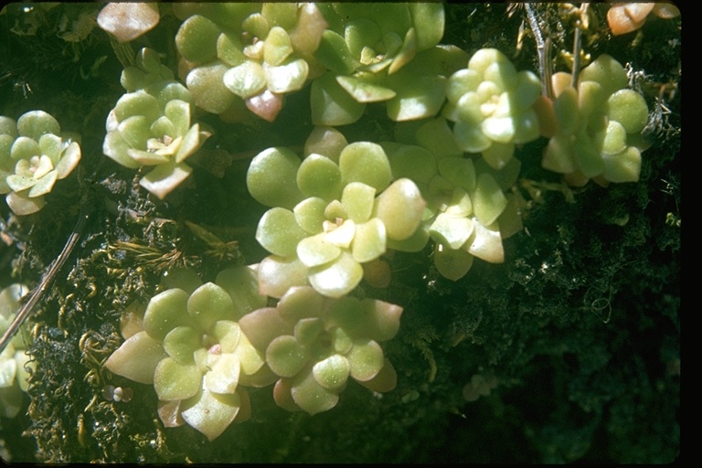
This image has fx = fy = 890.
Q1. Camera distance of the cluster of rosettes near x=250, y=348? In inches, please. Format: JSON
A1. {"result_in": 11}

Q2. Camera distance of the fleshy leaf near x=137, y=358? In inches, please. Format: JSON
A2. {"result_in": 11}

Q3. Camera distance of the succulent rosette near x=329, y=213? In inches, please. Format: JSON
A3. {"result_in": 11}

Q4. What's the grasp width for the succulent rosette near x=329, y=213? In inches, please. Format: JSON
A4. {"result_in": 2}

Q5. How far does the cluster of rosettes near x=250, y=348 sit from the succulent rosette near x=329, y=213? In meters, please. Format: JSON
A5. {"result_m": 0.05}

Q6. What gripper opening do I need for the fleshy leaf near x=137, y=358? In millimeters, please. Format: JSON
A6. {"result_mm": 16}

